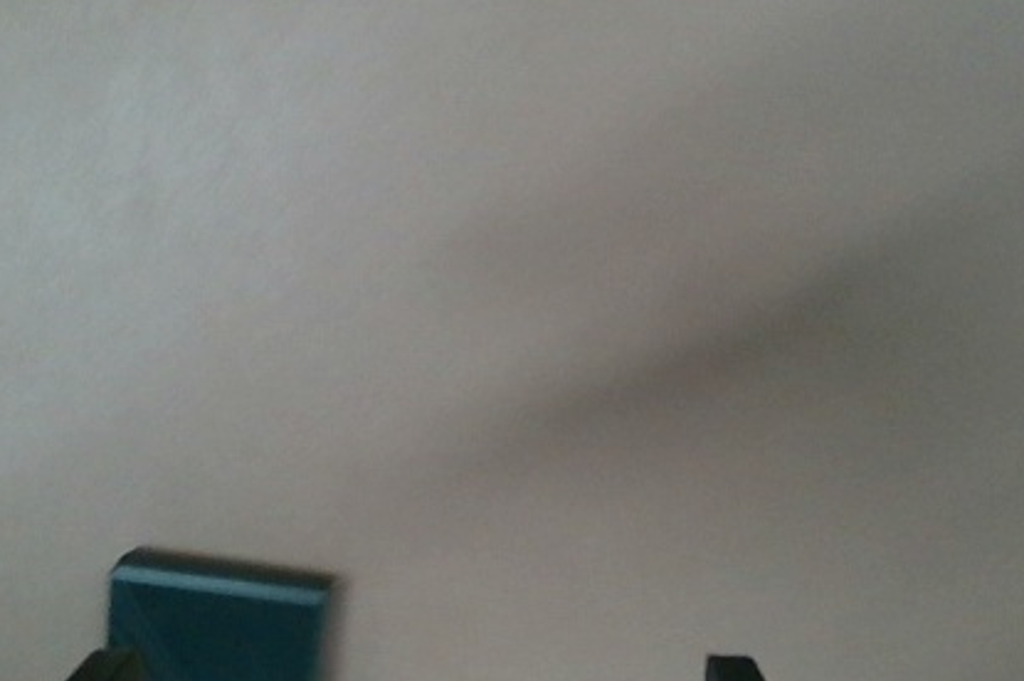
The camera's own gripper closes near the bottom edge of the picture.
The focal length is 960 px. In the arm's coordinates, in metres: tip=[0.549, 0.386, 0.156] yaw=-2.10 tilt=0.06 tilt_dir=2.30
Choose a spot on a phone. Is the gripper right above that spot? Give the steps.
Phone: at (223, 677)
Where the gripper would land: (466, 427)
Gap right in the image ≈ -0.085 m
Gap up in the image ≈ -0.083 m
Image right, in the arm's axes = (cos(yaw), sin(yaw)) = (cos(-2.10), sin(-2.10)) = (-0.505, -0.863)
Image up, in the arm's axes = (-sin(yaw), cos(yaw)) = (0.863, -0.505)
Move = gap right · image right + gap up · image up = -0.085 · (-0.505, -0.863) + (-0.083) · (0.863, -0.505) = (-0.029, 0.115) m
Goal = tip + move = (0.549, 0.386) + (-0.029, 0.115) = (0.520, 0.501) m
Distance to move = √((-0.029)² + 0.115²) = 0.119 m
Lined up (within 0.02 m)? 0.119 ≥ 0.02, so no
